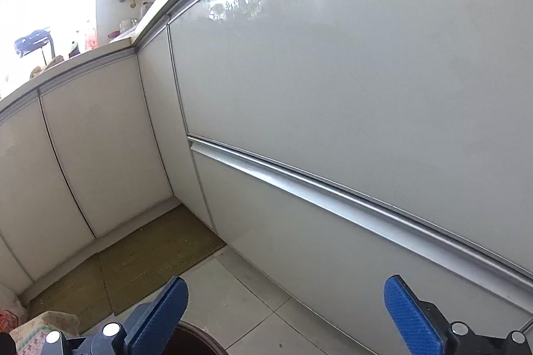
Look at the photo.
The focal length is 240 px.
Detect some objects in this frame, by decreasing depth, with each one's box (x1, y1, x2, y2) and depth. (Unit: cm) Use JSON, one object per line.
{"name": "brown floor mat", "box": [29, 205, 225, 332], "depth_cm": 70.9}
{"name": "white kitchen cabinet", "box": [41, 55, 172, 237], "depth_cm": 66.3}
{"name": "white kitchen cabinet", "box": [138, 30, 212, 227], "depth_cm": 56.5}

